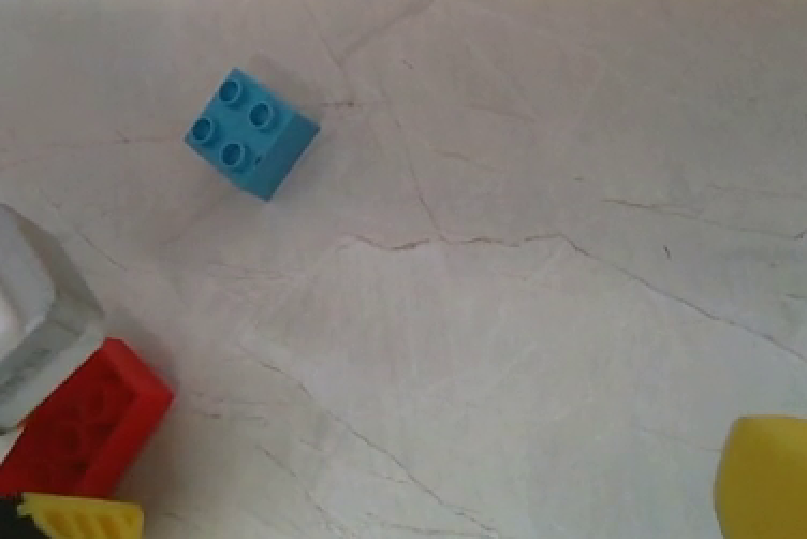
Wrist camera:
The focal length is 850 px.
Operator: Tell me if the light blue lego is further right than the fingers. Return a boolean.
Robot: False
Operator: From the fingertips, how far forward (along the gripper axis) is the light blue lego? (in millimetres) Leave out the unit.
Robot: 187
